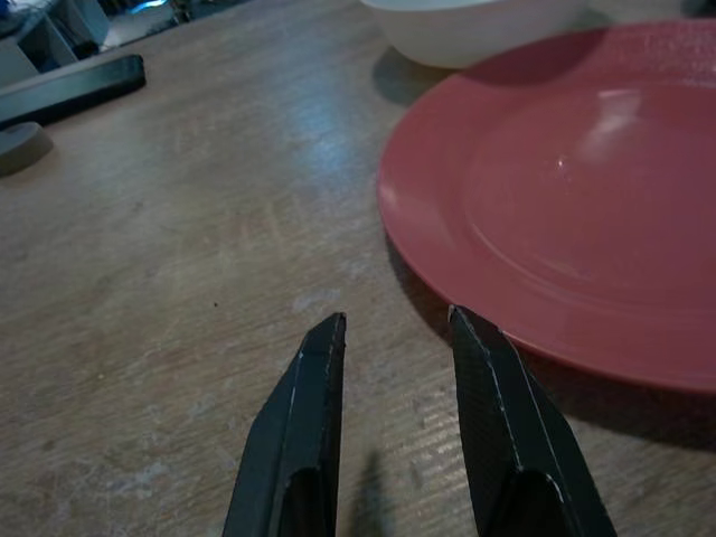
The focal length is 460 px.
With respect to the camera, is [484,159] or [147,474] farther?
[484,159]

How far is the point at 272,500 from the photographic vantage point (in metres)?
0.06

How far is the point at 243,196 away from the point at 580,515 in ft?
0.78

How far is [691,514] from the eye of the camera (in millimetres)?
109

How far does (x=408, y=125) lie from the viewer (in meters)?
0.23

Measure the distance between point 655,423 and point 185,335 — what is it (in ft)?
0.57

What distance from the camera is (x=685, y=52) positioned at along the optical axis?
0.23 m

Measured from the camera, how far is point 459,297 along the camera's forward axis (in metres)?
0.15

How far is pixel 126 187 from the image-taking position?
31.0 cm

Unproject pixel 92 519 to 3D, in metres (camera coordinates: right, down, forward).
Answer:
(-0.088, 0.084, 0.149)

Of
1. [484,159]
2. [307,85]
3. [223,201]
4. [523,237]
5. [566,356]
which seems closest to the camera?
[566,356]

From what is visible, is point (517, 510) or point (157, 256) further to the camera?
point (157, 256)

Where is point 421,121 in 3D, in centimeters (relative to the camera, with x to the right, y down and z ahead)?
(3.0, -7.2, 22.9)

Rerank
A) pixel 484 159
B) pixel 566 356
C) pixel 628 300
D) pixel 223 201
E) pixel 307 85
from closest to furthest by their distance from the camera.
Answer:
1. pixel 566 356
2. pixel 628 300
3. pixel 484 159
4. pixel 223 201
5. pixel 307 85

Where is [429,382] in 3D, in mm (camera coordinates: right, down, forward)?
(22, 39, 151)

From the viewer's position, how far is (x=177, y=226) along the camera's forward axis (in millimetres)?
260

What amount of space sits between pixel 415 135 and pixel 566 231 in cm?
8.5

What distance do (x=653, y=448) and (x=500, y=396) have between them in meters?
0.08

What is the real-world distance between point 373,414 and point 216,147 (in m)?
0.24

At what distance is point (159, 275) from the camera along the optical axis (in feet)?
0.76

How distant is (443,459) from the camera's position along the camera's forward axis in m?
0.13

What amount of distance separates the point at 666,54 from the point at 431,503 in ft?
0.79

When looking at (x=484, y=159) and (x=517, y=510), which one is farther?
(x=484, y=159)
